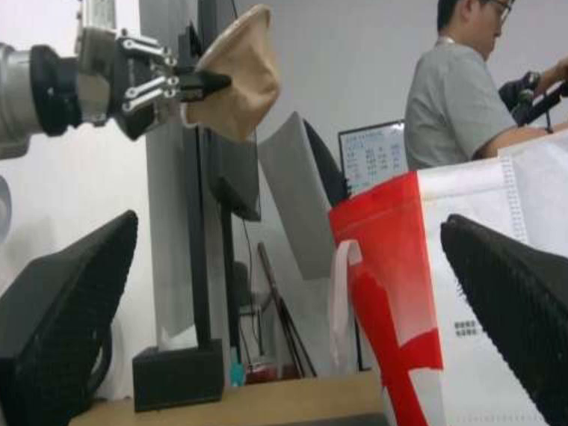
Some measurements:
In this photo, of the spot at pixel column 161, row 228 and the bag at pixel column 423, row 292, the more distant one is the spot at pixel column 161, row 228.
